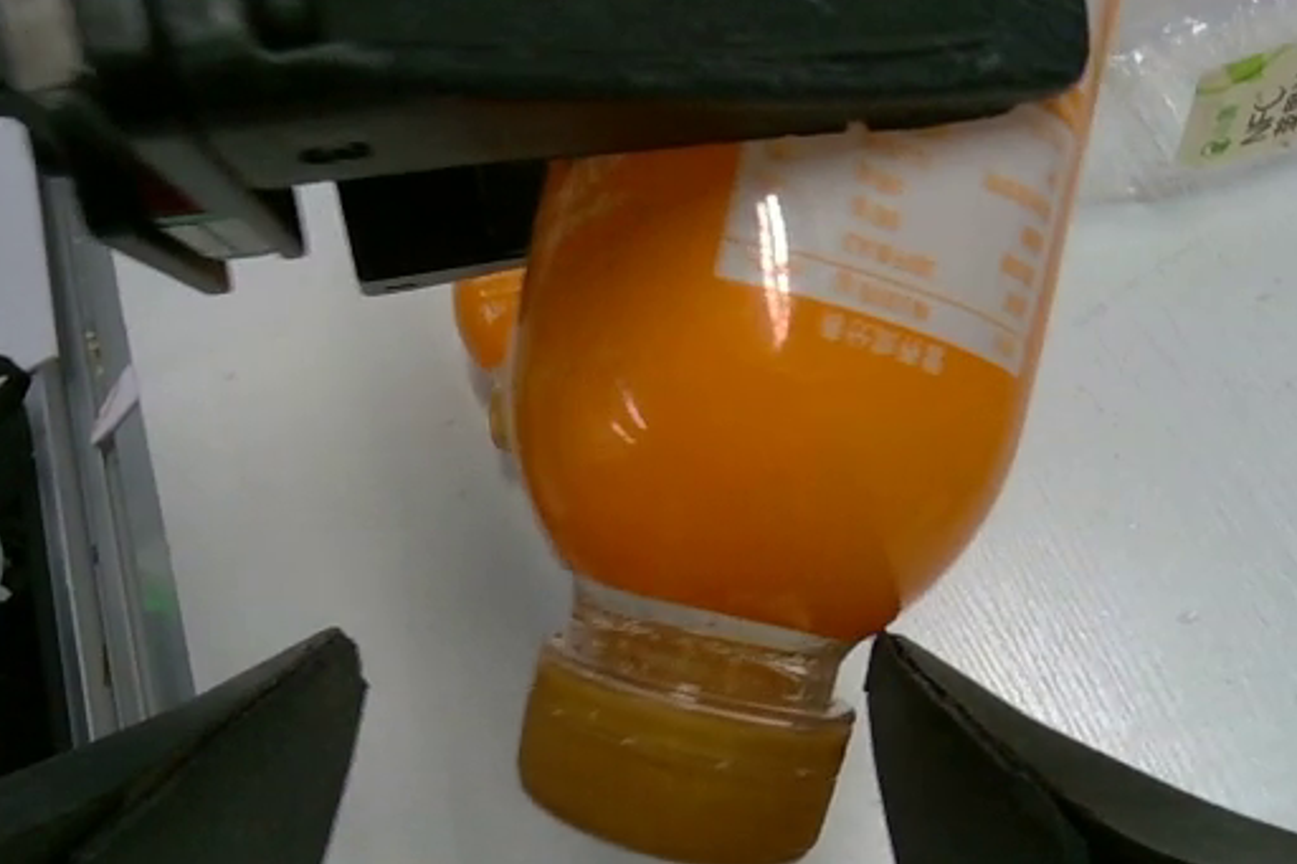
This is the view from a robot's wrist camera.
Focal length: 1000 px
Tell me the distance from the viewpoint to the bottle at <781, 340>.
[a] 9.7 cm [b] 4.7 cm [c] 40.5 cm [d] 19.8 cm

a

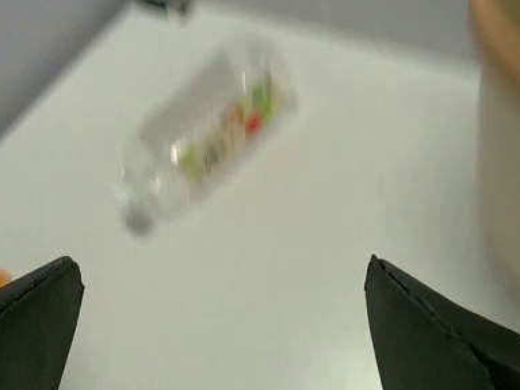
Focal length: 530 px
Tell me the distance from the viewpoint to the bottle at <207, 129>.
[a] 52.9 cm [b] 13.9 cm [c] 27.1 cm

a

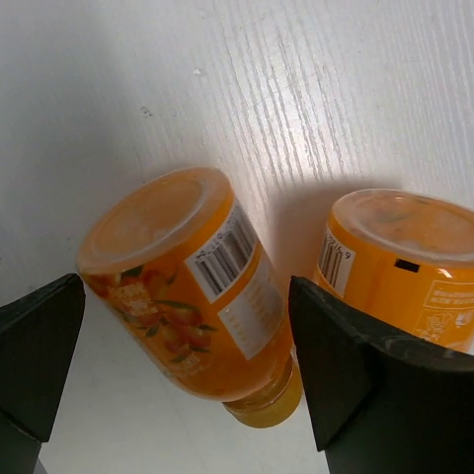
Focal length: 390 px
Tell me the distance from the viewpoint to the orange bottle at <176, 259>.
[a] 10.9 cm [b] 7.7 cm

a

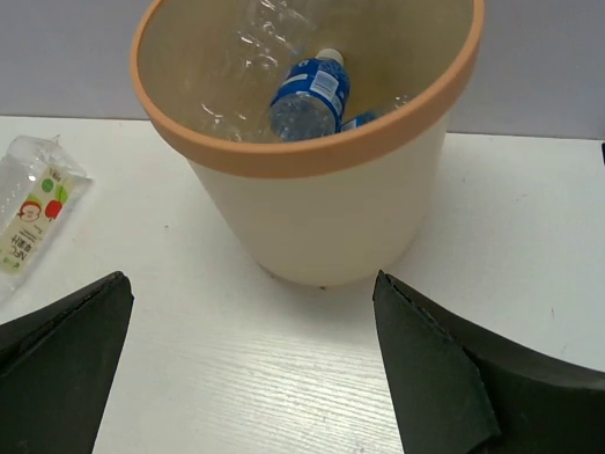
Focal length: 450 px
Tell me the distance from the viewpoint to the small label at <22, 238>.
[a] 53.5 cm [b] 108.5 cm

a

